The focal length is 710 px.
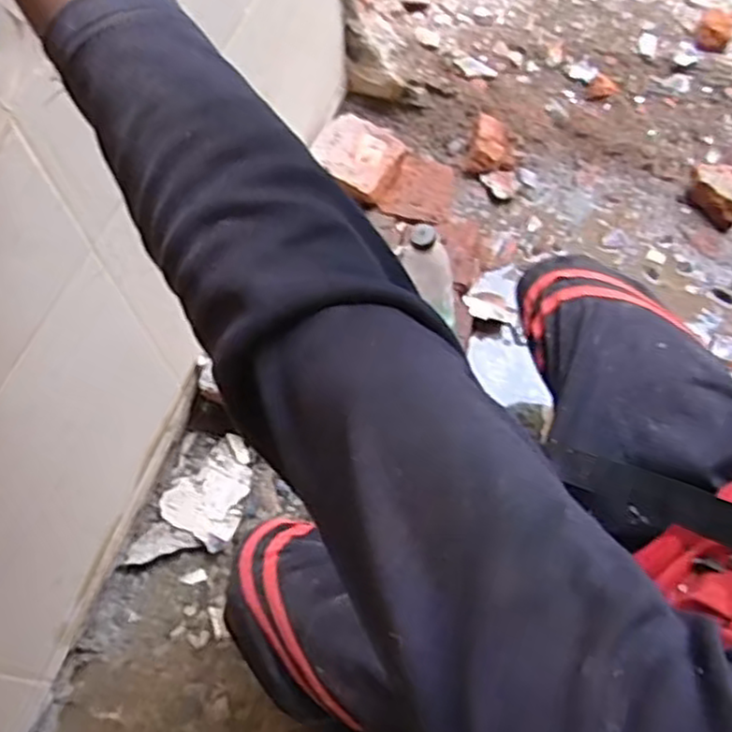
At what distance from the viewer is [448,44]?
114.3 centimetres

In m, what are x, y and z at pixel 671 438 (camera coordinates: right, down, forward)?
(0.256, 0.059, 0.607)

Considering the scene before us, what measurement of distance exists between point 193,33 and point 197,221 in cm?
8.9

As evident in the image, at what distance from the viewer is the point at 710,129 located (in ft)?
3.502

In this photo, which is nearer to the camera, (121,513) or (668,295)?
(121,513)

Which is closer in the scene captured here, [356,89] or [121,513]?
[121,513]

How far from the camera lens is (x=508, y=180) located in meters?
1.075

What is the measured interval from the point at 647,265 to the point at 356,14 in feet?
1.853

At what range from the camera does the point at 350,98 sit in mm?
1134

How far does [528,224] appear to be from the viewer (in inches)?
41.04

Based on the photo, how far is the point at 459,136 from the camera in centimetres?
111.5

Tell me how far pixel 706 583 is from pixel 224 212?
0.421 m

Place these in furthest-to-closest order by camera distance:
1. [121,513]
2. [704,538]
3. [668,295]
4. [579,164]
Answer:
1. [579,164]
2. [668,295]
3. [121,513]
4. [704,538]

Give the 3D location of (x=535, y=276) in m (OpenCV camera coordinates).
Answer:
(0.176, -0.094, 0.735)

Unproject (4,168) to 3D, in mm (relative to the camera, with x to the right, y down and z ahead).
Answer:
(-252, -139, 483)

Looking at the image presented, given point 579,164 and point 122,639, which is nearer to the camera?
point 122,639

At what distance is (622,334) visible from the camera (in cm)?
66.6

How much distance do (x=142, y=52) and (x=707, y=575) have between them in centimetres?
48.3

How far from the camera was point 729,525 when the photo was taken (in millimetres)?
506

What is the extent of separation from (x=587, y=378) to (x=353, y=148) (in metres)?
0.515

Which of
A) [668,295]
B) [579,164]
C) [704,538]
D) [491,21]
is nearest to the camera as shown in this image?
[704,538]

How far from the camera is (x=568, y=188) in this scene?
42.17 inches

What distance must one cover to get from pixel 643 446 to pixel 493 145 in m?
0.605
